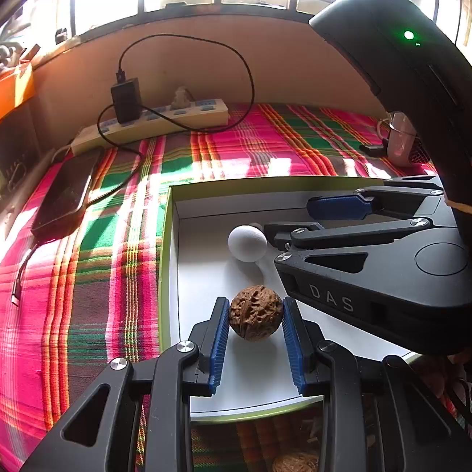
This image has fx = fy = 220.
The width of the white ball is 2.5 cm.
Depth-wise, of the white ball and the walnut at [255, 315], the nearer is the walnut.
